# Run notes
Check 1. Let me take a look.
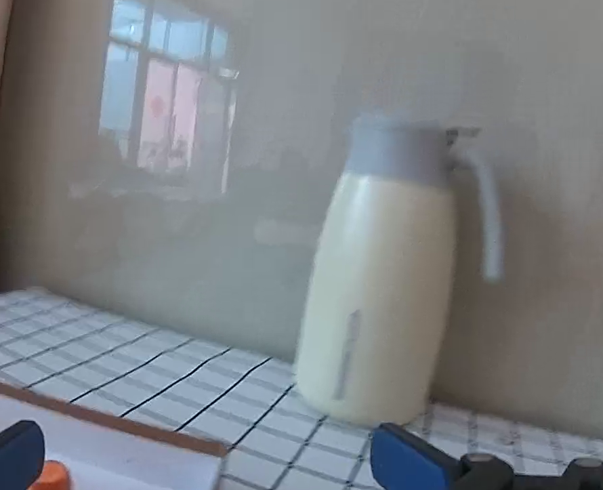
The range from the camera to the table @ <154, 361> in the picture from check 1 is 49.5 centimetres.
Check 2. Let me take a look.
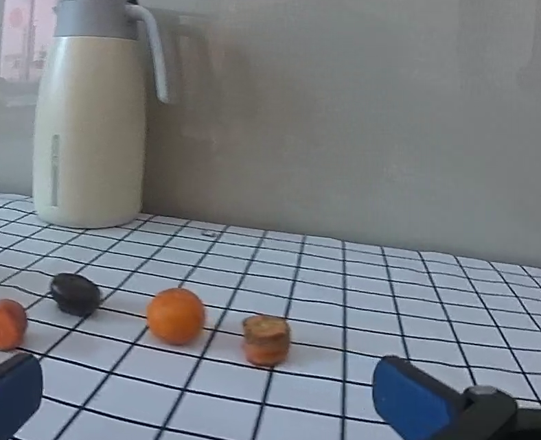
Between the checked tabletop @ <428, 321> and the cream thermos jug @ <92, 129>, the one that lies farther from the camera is the cream thermos jug.
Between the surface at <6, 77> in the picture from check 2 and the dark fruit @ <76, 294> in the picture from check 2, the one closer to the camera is the dark fruit @ <76, 294> in the picture from check 2.
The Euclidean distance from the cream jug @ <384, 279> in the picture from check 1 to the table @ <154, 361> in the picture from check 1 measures 25.1 centimetres.
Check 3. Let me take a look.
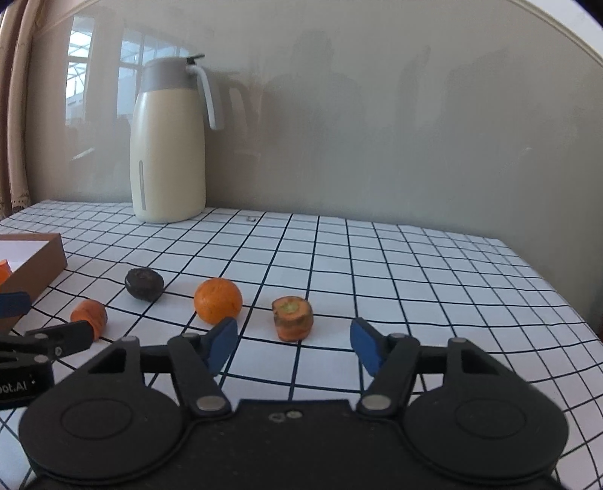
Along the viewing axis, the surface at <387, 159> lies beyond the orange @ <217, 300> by 23.8 centimetres.
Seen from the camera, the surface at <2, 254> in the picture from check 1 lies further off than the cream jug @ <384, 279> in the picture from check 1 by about 29.2 centimetres.
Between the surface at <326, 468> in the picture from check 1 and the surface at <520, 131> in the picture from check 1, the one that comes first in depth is the surface at <326, 468> in the picture from check 1.
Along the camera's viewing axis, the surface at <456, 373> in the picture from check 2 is 33.6 centimetres out.
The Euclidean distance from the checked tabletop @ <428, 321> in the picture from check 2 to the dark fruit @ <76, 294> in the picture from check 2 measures 28.5 centimetres.
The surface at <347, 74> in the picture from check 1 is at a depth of 53.5 centimetres.
